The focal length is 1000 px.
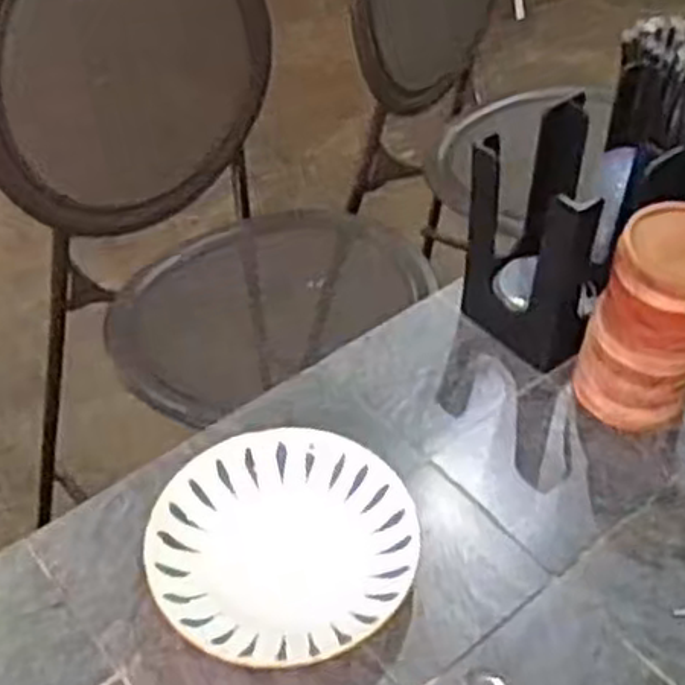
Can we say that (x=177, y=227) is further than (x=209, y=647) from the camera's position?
Yes

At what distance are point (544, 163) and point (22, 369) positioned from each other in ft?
5.605

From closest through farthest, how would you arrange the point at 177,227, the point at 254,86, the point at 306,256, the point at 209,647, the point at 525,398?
1. the point at 209,647
2. the point at 525,398
3. the point at 254,86
4. the point at 306,256
5. the point at 177,227

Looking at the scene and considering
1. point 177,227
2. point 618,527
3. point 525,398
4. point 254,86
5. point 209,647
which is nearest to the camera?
point 209,647

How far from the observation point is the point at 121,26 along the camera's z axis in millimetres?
1267

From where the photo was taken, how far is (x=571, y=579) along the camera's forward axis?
78.6 centimetres

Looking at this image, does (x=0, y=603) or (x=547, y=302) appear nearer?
(x=0, y=603)

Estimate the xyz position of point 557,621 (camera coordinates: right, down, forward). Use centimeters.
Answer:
(16.3, 21.1, 75.8)

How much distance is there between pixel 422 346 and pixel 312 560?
270mm

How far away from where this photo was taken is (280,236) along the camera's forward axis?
70.28 inches

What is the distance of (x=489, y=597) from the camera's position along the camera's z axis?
0.777m

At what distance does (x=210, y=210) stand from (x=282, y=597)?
1657 millimetres

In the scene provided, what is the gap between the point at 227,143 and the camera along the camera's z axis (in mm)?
1395

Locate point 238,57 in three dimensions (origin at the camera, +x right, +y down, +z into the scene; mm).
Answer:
(-140, -383, 1337)

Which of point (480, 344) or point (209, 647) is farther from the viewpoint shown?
point (480, 344)

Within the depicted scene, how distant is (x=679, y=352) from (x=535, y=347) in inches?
5.75

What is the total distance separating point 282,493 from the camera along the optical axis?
84.0cm

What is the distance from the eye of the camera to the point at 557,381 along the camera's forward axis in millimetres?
936

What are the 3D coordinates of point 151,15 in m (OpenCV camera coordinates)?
(-0.244, -0.417, 1.272)

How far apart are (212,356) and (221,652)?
1208mm

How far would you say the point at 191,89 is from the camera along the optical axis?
1.336 m

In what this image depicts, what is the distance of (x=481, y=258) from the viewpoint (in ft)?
3.111

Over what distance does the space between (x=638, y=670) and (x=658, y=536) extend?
126 millimetres
